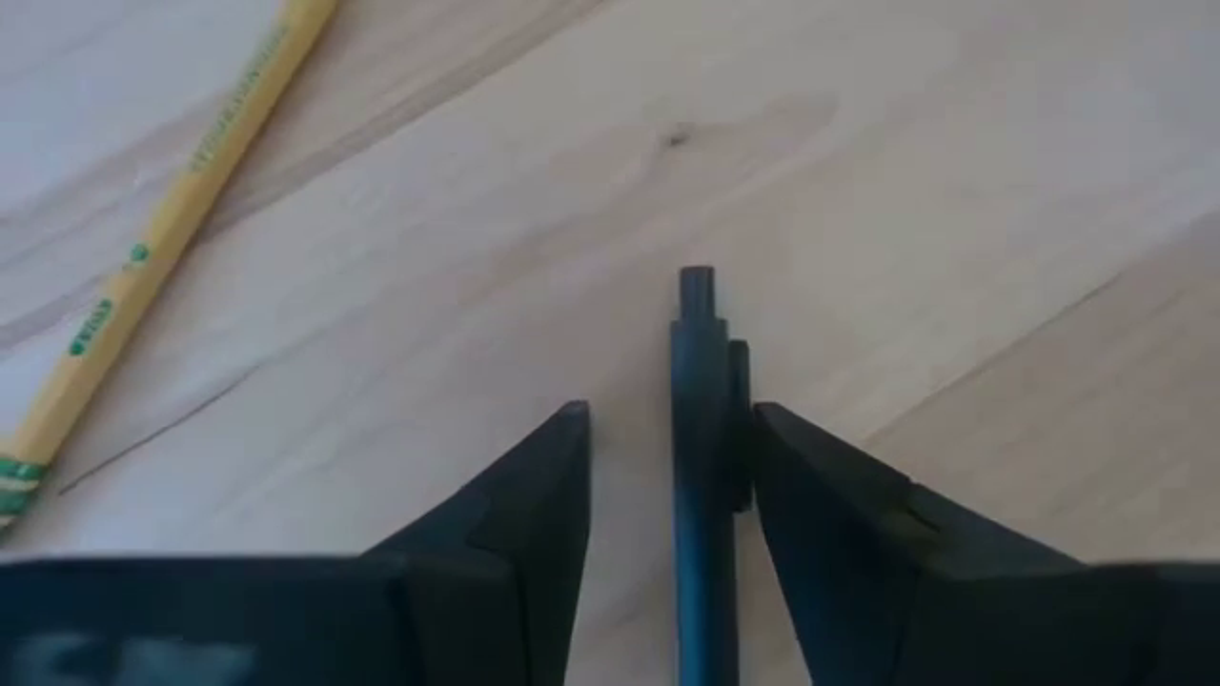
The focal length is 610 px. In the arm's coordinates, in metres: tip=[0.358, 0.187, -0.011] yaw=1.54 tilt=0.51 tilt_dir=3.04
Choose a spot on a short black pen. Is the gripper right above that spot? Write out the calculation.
Short black pen: pixel (704, 448)
Spot straight below the gripper: (668, 446)
Gap right in the picture ≈ 0.005 m
Gap up in the picture ≈ 0.000 m
Picture right, in the arm's axes = (cos(yaw), sin(yaw)) = (cos(1.54), sin(1.54)) = (0.031, 1.000)
Picture up, in the arm's axes = (-sin(yaw), cos(yaw)) = (-1.000, 0.031)
Move = gap right × picture right + gap up × picture up = 0.005 × (0.031, 1.000) + 0.000 × (-1.000, 0.031) = (0.000, 0.005) m
New position = tip + move = (0.358, 0.187) + (0.000, 0.005) = (0.358, 0.192) m
Length of the move = √(0.000² + 0.005²) = 0.005 m
Lined up (within 0.02 m)? 0.005 < 0.02, so yes
